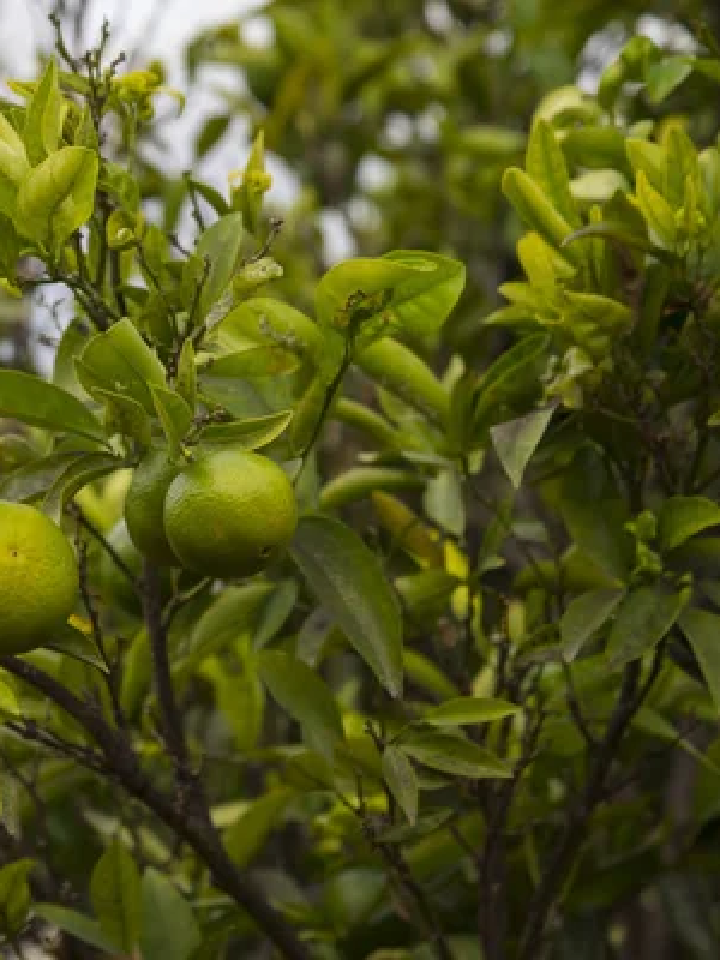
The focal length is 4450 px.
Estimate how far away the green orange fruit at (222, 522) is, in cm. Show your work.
Opposite edges: (162, 514), (298, 514)
Actual size ≈ 6.0 cm
Size in the image = 298 - 162 = 136 px
Distance from the camera = focal length * actual size / size in the image = 4450 * 6.0 / 136 = 196.3 cm
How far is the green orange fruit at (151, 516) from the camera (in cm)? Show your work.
Opposite edges: (156, 449), (156, 565)
Actual size ≈ 5.3 cm
Size in the image = 565 - 449 = 116 px
Distance from the camera = focal length * actual size / size in the image = 4450 * 5.3 / 116 = 203.3 cm
